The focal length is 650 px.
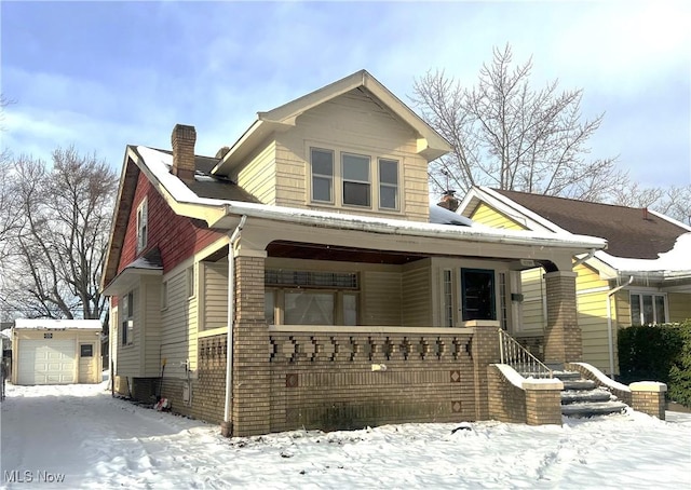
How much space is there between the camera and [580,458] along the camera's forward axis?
27.7 ft

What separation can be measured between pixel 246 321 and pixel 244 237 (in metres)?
1.31

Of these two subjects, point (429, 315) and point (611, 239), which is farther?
point (611, 239)

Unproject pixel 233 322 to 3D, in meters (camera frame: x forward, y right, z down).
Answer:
(10.40, -1.77, 1.23)

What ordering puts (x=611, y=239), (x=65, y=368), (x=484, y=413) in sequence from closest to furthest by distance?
(x=484, y=413), (x=611, y=239), (x=65, y=368)

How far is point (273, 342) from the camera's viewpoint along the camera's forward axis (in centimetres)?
1058

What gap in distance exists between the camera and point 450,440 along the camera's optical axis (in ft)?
31.9

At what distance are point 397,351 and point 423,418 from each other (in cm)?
126

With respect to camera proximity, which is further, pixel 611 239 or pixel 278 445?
pixel 611 239

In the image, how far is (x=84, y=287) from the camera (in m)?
41.0

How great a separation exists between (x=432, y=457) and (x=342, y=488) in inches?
77.4

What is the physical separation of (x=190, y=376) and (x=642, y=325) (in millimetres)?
11047

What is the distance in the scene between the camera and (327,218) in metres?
10.8

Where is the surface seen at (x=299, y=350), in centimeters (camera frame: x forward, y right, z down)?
(1077, -75, 173)

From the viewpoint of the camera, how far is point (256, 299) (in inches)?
410

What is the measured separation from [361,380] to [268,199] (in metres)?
4.39

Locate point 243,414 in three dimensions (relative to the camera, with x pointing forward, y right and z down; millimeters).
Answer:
(9961, -1552, 2587)

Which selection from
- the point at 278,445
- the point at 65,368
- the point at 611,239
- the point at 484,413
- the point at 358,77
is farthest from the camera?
the point at 65,368

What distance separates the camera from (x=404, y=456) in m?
8.63

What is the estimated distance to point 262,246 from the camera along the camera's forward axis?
10.6 m

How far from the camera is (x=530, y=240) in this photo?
12.8 meters

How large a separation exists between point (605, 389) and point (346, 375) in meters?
5.31

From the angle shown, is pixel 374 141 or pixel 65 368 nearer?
pixel 374 141
